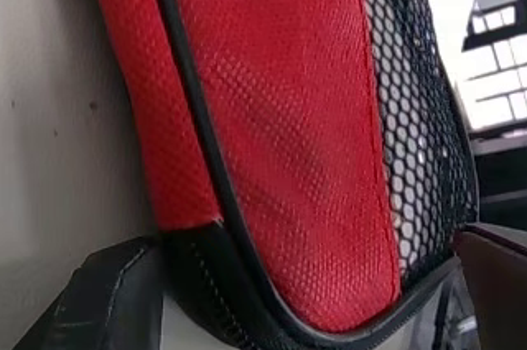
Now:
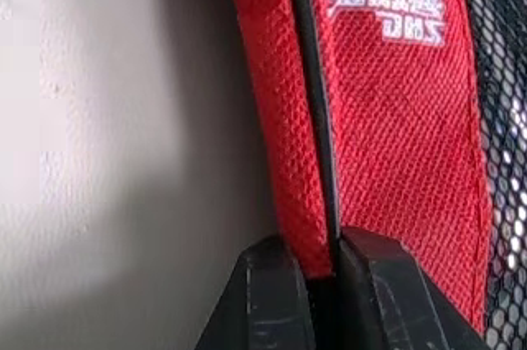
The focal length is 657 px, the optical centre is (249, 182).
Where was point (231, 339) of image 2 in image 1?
on the gripper
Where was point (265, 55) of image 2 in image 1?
moved
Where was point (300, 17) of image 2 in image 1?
moved
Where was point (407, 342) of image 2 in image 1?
on the gripper
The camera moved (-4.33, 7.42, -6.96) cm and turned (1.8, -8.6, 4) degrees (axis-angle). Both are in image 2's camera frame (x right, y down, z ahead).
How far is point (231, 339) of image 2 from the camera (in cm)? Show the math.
Match in image 1: it moves with the camera, so can't triangulate
Depth ≈ 7.1 cm
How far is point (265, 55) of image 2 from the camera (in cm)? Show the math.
Match in image 1: it moved, so can't triangulate
Depth ≈ 9.1 cm
